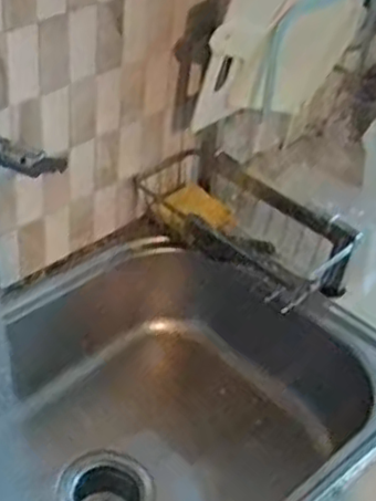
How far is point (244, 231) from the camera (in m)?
0.822
